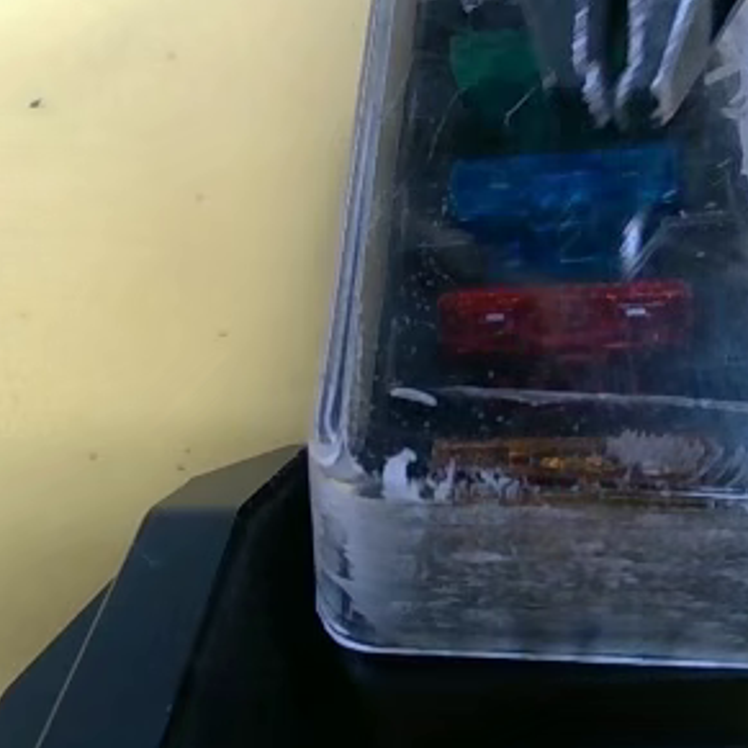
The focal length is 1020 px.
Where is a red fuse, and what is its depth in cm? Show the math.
Pixel: (641, 317)
Edge pixels: (440, 328), (689, 317)
Span in the image = √((689 − 440)² + (328 − 317)²) = 249 px
Actual span ≈ 1.7 cm
Depth = focal length × actual span / span in the image = 1020 × 1.7 / 249 = 7.0 cm
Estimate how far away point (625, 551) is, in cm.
6.3
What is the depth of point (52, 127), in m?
0.15
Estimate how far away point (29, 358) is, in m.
0.12
